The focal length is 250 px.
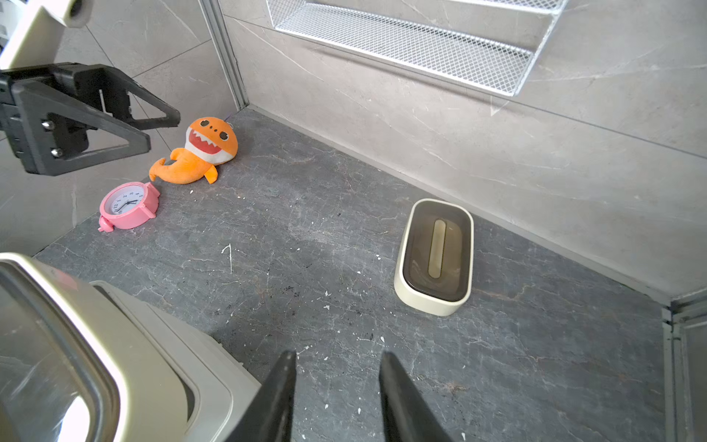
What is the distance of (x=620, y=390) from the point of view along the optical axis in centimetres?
38.5

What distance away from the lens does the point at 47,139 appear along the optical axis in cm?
19.9

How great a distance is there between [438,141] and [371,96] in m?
0.18

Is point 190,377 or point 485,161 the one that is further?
point 485,161

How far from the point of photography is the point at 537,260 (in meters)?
0.50

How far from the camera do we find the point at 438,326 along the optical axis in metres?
0.44

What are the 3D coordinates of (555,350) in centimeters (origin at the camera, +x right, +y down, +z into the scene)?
(36.1, 20.2, 41.6)

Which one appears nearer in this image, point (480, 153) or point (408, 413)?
point (408, 413)

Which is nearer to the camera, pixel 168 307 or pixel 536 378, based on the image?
pixel 536 378

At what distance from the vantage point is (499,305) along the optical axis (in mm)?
458

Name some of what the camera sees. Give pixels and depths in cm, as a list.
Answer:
- plush shark (198,153): 61.3 cm
- pink clock (128,206): 57.8 cm

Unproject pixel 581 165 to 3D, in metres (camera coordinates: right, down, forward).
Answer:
(0.410, -0.089, 0.420)

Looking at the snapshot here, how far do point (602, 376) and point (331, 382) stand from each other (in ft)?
1.42

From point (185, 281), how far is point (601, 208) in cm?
79.6

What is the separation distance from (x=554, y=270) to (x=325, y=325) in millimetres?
462

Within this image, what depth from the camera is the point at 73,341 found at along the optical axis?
0.489ft

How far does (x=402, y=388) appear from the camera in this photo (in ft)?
0.24

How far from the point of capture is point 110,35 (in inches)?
21.44
